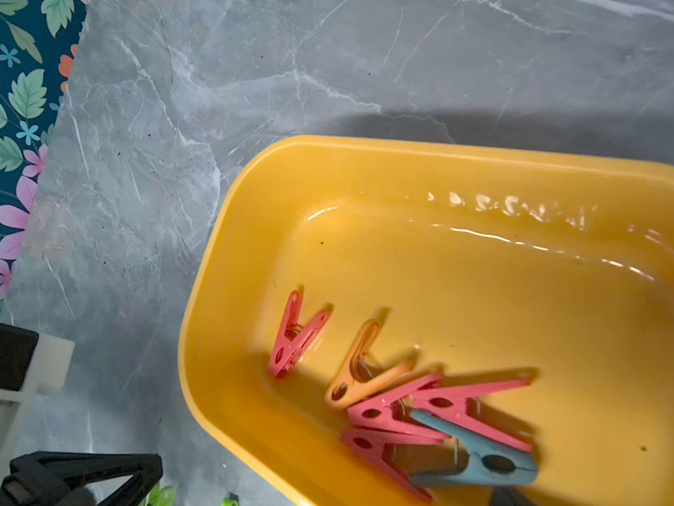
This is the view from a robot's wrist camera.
depth order the spot at (101,365) vs the spot at (269,355) - farther ... spot at (101,365)
est. distance the spot at (31,152) to the spot at (256,456) (cm) ... 62.2
depth excess of the spot at (408,16) over the spot at (364,481) (cm) ... 10.2
depth at the spot at (331,66) (cm) ... 32.4
camera-to-spot at (256,456) distance (cm) ... 19.1
sensor-to-spot at (31,152) distance (cm) ... 56.6
